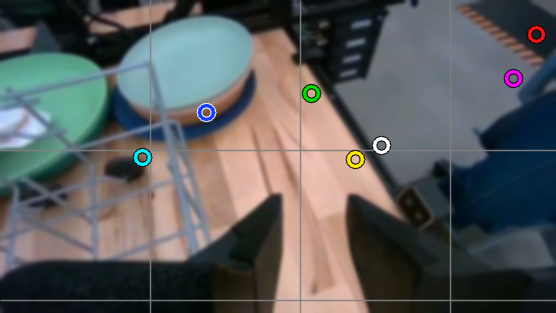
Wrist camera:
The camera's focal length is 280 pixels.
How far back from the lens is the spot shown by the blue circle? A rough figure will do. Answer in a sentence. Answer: The camera is 15 in from the spot shown by the blue circle.
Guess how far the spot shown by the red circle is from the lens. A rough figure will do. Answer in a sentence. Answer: The depth is 65 in.
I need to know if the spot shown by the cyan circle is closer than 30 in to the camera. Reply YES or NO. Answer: YES
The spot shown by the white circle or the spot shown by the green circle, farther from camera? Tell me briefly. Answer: The spot shown by the white circle, I'd say.
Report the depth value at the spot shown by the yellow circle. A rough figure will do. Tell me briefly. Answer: Estimated at 15 in.
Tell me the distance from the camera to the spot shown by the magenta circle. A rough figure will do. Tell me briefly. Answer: Approximately 57 in.
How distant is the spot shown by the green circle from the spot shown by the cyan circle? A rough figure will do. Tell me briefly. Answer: Just about 10 in.
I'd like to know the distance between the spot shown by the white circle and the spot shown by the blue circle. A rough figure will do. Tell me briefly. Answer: ~40 in
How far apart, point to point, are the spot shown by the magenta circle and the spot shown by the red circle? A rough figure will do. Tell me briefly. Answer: Somewhere around 19 in.
